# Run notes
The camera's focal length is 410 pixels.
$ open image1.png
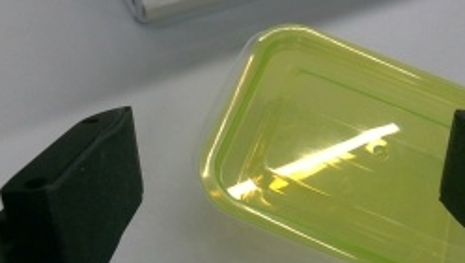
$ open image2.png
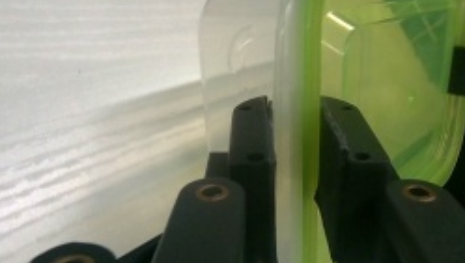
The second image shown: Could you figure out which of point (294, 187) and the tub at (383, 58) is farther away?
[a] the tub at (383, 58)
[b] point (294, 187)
[a]
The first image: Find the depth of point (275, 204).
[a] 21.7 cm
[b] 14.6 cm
[a]
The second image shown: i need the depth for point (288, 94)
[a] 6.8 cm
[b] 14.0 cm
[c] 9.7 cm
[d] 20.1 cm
[c]
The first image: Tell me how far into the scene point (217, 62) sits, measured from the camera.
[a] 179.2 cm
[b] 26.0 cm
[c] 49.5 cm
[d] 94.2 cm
[b]
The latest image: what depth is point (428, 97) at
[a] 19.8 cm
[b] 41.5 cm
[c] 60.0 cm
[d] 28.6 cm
[a]
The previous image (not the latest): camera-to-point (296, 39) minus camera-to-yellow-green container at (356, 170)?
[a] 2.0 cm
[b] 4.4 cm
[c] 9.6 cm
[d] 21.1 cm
[b]
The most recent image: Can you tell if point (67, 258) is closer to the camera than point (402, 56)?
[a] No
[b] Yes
[b]
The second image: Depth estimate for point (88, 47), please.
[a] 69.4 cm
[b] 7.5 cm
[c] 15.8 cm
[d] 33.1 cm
[c]
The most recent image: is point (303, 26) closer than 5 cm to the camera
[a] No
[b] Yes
[a]
